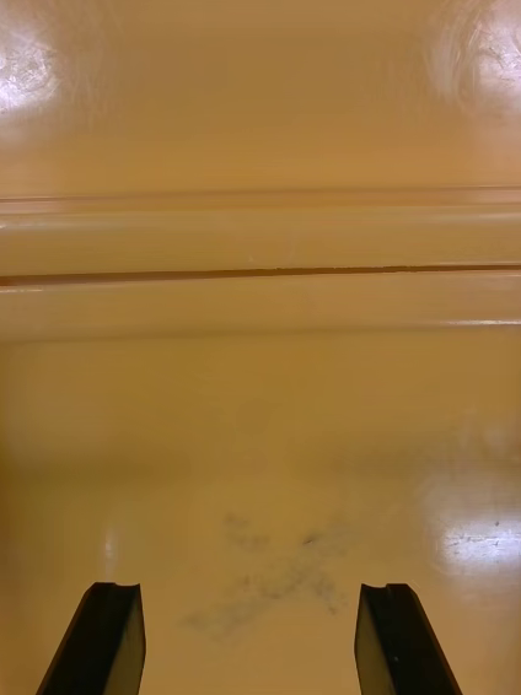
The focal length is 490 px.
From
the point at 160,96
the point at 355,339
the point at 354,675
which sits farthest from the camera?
the point at 354,675

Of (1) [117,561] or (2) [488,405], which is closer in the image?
(2) [488,405]

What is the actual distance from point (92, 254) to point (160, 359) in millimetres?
80

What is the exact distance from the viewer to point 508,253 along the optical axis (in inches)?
4.73

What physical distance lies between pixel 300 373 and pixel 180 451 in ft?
0.202

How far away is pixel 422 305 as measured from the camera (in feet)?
0.405

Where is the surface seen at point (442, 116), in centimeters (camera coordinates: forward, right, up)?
(16.9, 6.3, 7.9)

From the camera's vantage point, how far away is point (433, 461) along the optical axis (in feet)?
0.684

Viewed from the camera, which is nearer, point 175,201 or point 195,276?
point 195,276

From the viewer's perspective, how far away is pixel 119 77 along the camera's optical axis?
164 millimetres

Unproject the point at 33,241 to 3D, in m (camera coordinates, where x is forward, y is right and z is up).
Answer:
(0.118, -0.056, 0.026)

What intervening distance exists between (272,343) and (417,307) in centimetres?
7.8

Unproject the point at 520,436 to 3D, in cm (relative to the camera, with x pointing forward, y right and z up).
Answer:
(20.6, 11.1, -3.8)

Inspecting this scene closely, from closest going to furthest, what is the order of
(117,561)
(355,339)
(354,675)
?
1. (355,339)
2. (117,561)
3. (354,675)

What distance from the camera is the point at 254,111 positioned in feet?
0.549

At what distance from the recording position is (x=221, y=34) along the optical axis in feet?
0.526

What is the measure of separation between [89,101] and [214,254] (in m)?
0.090

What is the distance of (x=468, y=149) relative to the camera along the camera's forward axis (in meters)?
0.172

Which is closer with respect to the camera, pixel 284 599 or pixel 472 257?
pixel 472 257

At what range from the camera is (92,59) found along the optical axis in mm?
162

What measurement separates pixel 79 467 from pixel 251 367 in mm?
88

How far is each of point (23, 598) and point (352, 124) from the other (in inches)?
9.99

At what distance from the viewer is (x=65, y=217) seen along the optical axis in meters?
0.119
